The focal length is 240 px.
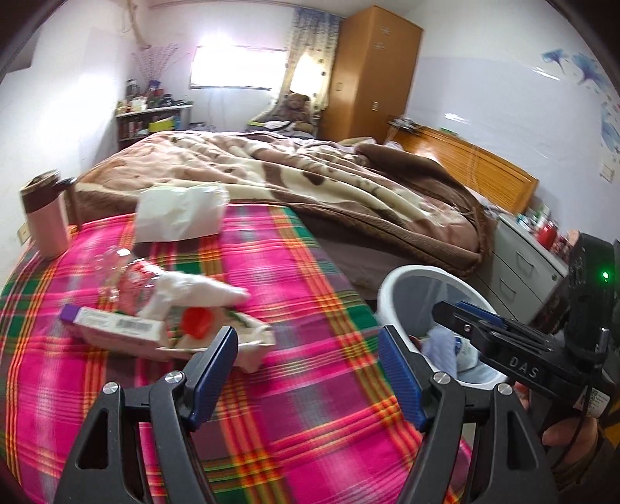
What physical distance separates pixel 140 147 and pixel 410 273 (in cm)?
119.4

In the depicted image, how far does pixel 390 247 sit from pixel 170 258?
20.13 inches

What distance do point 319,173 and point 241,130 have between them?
1949mm

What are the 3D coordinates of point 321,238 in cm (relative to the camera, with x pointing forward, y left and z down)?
(54.7, -3.5, -6.7)

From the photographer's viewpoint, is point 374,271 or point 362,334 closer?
point 362,334

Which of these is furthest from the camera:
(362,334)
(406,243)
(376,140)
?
(376,140)

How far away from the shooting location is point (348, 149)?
1.43 metres

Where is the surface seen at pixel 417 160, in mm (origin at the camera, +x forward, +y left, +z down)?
(1008, -547, -531)

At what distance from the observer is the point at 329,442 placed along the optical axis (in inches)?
6.02

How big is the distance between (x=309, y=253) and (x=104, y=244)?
1.088ft

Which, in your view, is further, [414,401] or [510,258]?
[510,258]

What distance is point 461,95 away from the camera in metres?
1.14

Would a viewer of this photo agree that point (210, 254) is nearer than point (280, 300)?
No

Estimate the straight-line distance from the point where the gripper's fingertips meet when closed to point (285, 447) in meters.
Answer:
0.10

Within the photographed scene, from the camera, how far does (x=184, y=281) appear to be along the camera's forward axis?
0.16 m

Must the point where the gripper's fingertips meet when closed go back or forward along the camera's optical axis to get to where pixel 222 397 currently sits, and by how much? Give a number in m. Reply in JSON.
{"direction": "forward", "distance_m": 0.039}

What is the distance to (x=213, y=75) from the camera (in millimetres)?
1722

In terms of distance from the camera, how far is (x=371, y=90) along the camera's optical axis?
61.67 inches

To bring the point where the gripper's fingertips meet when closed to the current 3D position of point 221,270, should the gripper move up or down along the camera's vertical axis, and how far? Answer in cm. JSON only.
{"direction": "up", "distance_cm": 3.1}

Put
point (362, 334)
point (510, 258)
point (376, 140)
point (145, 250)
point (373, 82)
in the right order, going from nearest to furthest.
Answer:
point (362, 334) < point (145, 250) < point (510, 258) < point (373, 82) < point (376, 140)

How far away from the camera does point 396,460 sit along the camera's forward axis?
0.14 m

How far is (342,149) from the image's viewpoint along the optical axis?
4.724 ft

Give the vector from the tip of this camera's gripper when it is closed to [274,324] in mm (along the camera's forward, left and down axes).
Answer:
(110, 32, 24)

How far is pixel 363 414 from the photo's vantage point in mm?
177

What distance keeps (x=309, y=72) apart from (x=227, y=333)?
2730mm

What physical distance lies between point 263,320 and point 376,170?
113.7 cm

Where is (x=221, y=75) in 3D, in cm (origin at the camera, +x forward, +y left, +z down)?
(175.1, 87.6, -198.6)
